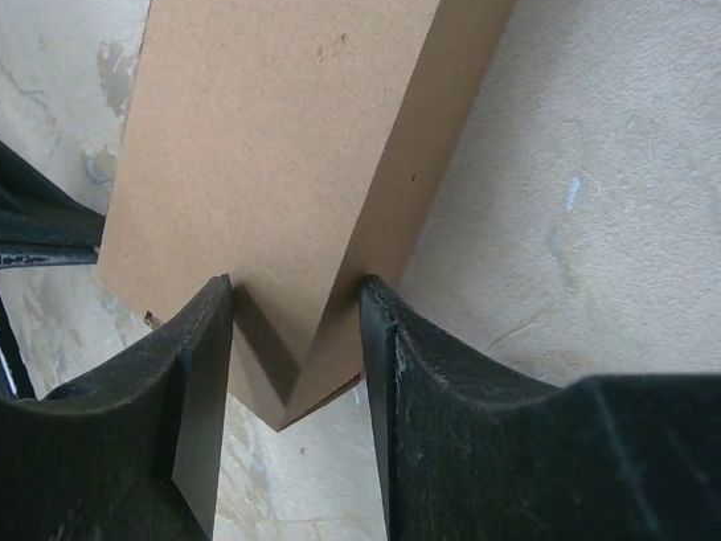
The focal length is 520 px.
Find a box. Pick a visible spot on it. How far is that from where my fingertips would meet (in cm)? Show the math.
Where the fingertips would meet: pixel (302, 286), depth ~ 15.0 cm
Box: pixel (322, 37), depth ~ 12.4 cm
Forward = object depth - fingertip depth = 12.4 - 15.0 = -2.6 cm
Right of the fingertips ~ 0.5 cm
Down from the fingertips ~ -6.2 cm
Total distance = sqrt(forward**2 + right**2 + down**2) = sqrt((-2.6)**2 + 0.5**2 + (-6.2)**2) = 6.7 cm
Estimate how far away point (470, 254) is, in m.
0.160
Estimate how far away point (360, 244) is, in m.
0.132
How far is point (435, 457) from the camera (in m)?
0.063
